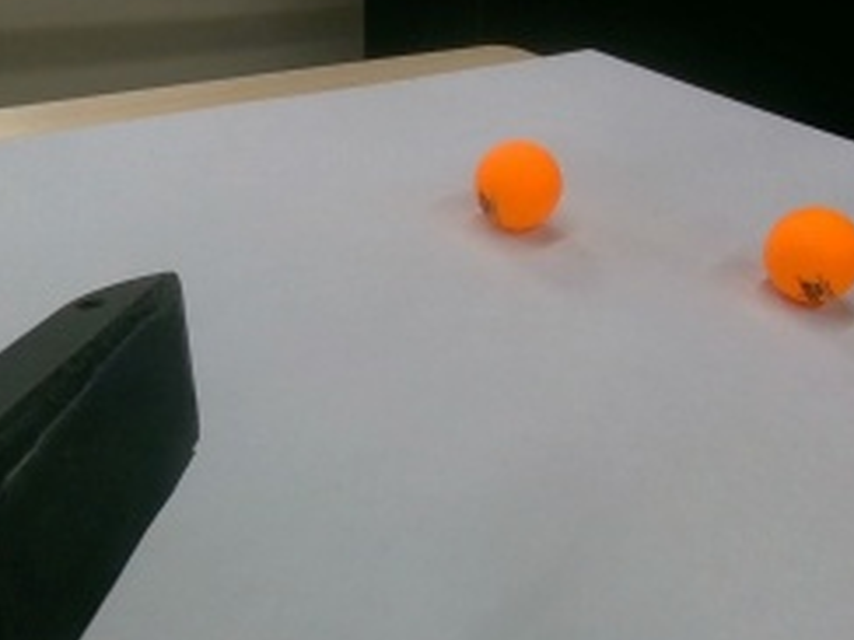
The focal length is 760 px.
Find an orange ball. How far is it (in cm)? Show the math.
Pixel: (813, 243)
Edges: (780, 220), (849, 289)
Apparent span = sqrt((849 - 780)^2 + (289 - 220)^2) = 98 px
Physical span ≈ 3.8 cm
Depth = focal length * physical span / apparent span = 760 * 3.8 / 98 = 29.5 cm
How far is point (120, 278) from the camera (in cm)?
28.1
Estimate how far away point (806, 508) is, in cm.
22.1
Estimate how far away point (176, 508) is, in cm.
19.4
